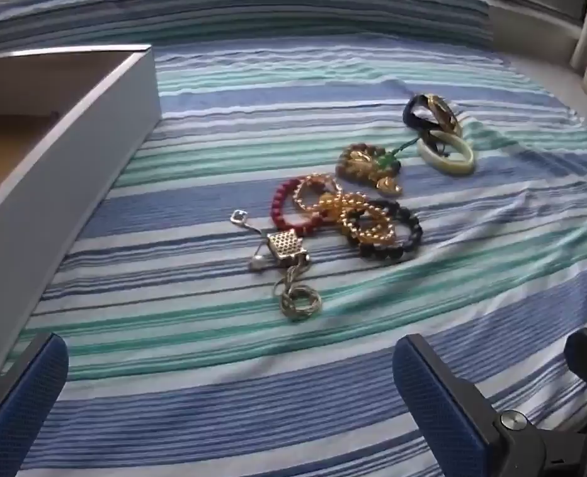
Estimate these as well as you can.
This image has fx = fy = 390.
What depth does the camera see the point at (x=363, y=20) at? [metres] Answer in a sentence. In this image, the depth of the point at (x=363, y=20) is roughly 0.712 metres.
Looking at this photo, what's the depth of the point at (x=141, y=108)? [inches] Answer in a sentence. In camera coordinates, the point at (x=141, y=108) has a depth of 15.5 inches.
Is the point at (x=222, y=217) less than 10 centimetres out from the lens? no
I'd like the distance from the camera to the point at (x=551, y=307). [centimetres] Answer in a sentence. From the viewpoint of this photo, the point at (x=551, y=307) is 31.4 centimetres away.
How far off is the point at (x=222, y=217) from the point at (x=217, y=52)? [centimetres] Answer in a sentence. A straight line from the point at (x=217, y=52) to the point at (x=222, y=217) would be 40.1 centimetres long.
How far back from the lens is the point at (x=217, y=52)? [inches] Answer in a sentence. The distance from the camera to the point at (x=217, y=52) is 24.0 inches.
